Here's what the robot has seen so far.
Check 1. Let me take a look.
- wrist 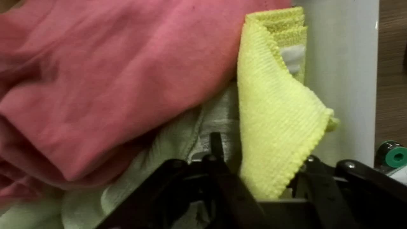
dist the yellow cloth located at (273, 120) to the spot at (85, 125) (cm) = 8.9
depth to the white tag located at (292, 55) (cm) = 13.6
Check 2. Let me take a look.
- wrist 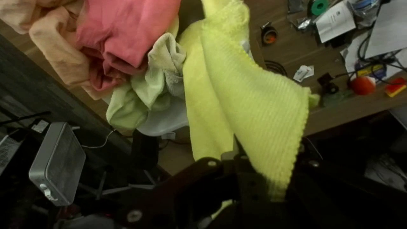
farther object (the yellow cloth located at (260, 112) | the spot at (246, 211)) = yellow cloth located at (260, 112)
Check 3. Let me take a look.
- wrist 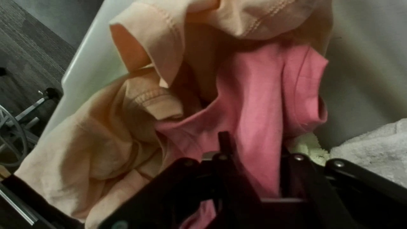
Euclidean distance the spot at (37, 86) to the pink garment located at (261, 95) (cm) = 191.3
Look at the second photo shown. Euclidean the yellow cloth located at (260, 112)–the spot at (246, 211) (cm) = 5.7
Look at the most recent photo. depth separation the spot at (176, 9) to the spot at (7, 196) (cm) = 163.2
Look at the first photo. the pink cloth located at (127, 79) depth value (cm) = 10.8
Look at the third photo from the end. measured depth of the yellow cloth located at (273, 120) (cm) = 11.4
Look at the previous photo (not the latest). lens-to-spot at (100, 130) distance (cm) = 202.3
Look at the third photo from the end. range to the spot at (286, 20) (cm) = 13.0
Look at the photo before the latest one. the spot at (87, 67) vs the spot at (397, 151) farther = spot at (397, 151)
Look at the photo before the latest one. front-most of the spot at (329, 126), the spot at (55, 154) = spot at (329, 126)
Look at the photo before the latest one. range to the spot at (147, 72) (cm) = 39.3
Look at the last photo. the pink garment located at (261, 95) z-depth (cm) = 13.8
